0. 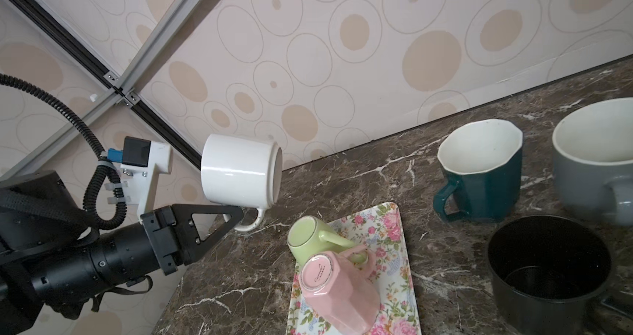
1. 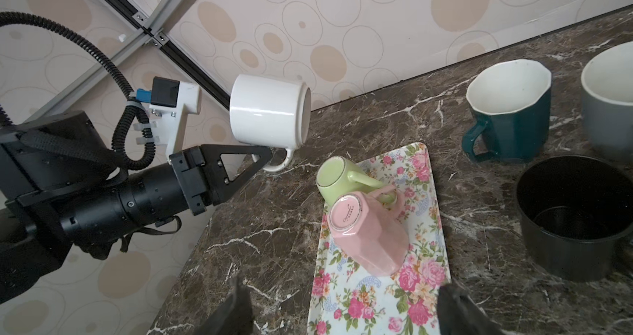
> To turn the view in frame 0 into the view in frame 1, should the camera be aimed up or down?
down
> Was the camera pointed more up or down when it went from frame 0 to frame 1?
down
